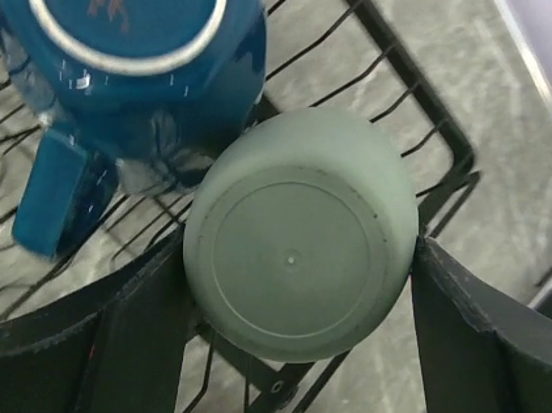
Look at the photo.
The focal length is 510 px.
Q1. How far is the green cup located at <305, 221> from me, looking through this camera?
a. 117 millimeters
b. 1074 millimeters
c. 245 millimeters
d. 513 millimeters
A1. a

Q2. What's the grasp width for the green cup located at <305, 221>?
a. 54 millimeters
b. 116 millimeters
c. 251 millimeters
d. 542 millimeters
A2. a

